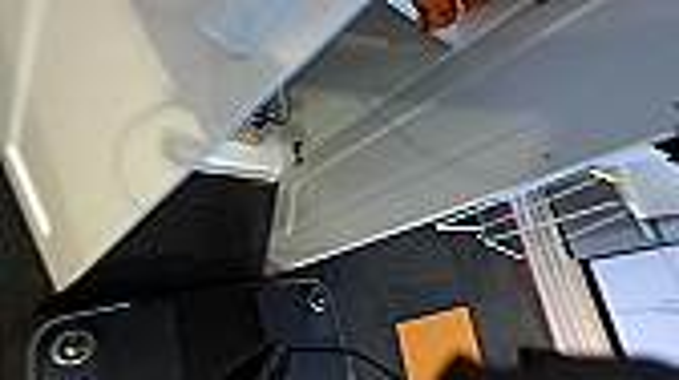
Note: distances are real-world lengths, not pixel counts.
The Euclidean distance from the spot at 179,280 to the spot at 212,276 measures 3.7 inches.
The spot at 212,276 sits 42.4 inches from the camera.
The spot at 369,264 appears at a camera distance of 61.8 inches.
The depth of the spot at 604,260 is 121.9 inches.
